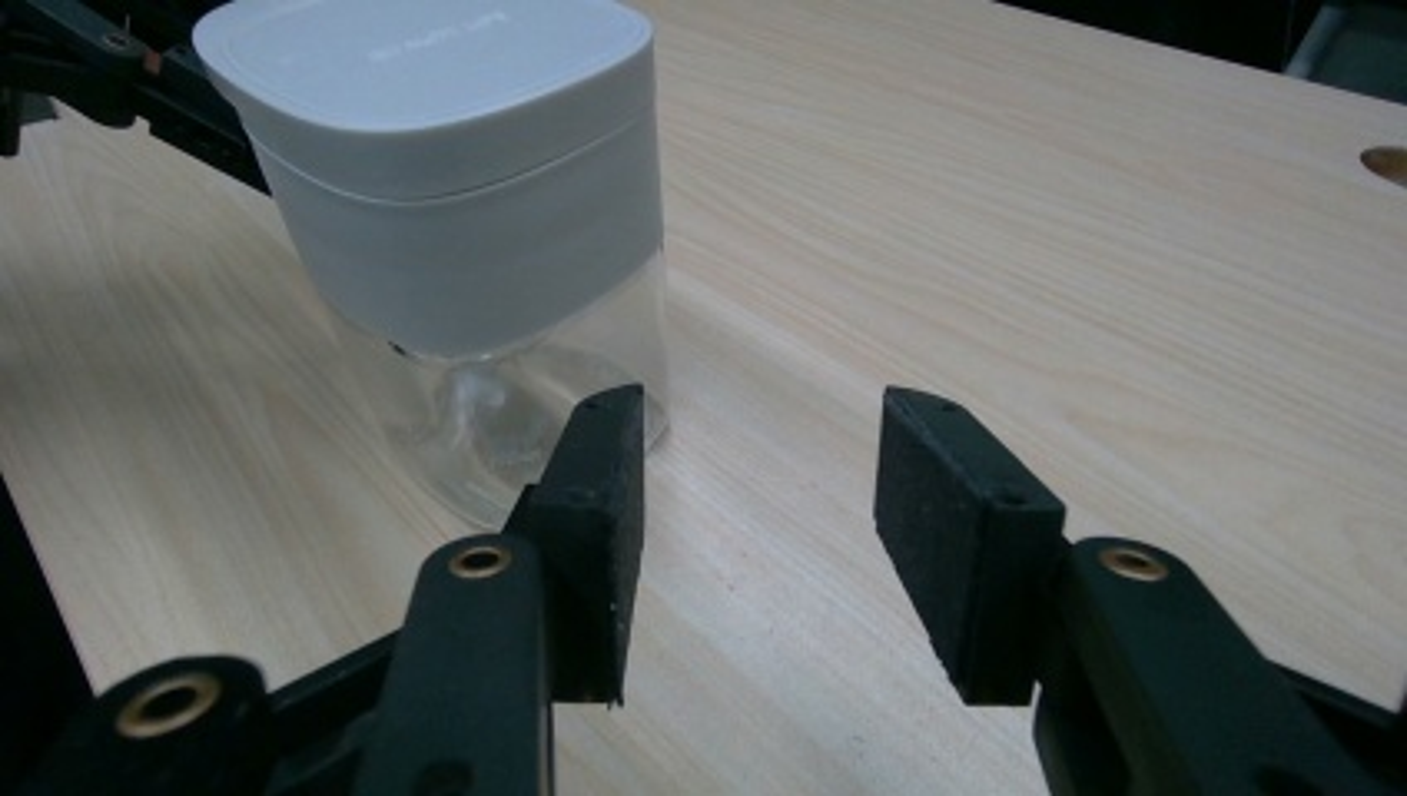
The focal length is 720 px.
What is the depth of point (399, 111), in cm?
11.6
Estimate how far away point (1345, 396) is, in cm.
23.4
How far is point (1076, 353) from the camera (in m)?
0.247
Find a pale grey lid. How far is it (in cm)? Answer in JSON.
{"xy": [413, 97], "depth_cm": 12.0}
